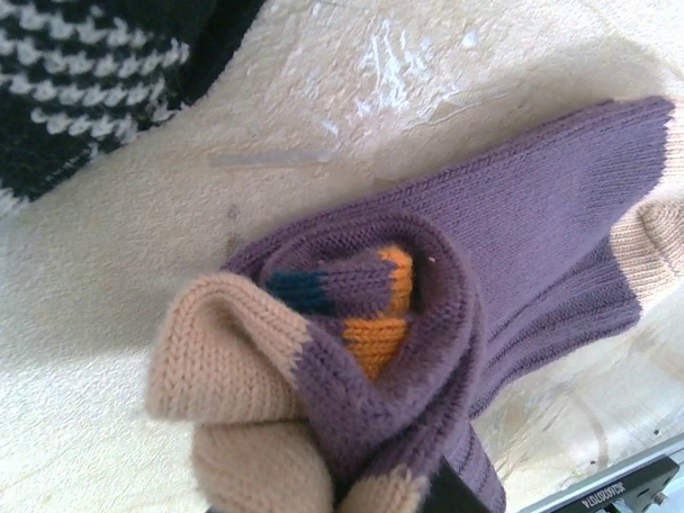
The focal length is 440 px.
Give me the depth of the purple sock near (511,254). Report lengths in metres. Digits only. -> 0.109
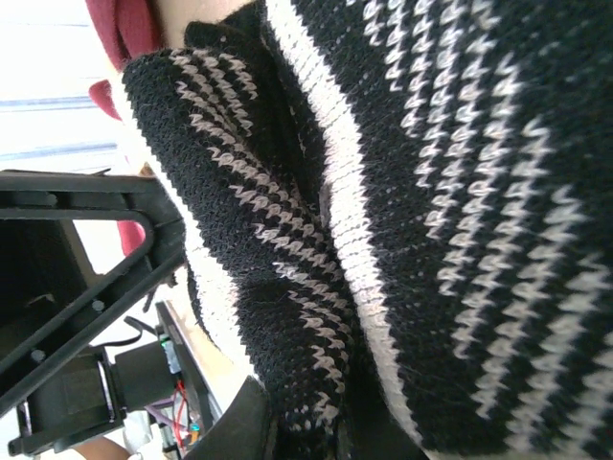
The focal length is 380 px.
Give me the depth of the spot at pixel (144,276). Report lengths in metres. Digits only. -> 0.093
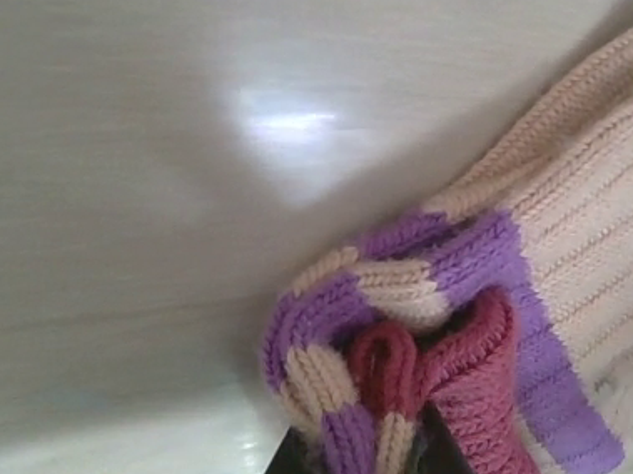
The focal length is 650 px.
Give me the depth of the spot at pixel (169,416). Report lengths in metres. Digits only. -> 0.095
